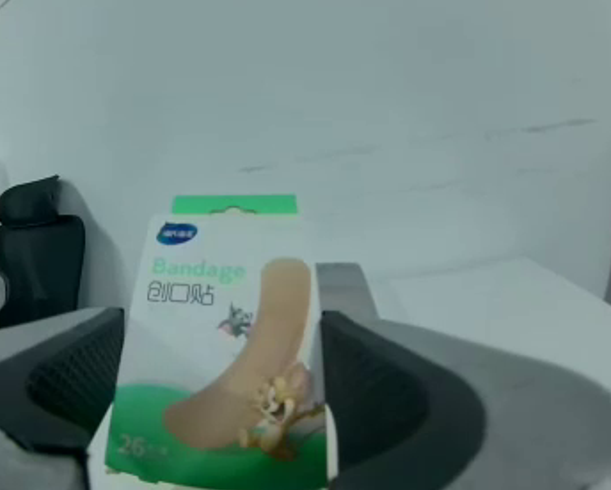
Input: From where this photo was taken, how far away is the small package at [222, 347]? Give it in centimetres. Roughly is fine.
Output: 9
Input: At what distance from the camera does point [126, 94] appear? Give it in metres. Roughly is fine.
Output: 0.58
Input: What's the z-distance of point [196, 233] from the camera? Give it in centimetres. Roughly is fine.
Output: 10
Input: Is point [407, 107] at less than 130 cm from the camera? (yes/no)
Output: Yes.
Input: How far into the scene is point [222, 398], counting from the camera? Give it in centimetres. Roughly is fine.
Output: 9
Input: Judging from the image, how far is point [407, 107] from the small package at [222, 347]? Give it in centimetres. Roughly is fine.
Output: 67
